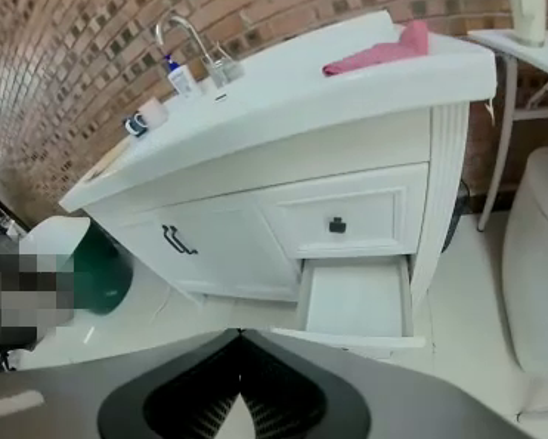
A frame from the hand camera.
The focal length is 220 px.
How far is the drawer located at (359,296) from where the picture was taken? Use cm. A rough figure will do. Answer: 55
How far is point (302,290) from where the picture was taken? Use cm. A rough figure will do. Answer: 59
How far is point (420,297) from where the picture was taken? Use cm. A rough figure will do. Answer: 57
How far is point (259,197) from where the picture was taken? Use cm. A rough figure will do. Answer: 42
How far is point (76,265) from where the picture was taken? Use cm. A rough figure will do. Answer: 98
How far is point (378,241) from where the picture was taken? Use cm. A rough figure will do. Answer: 44
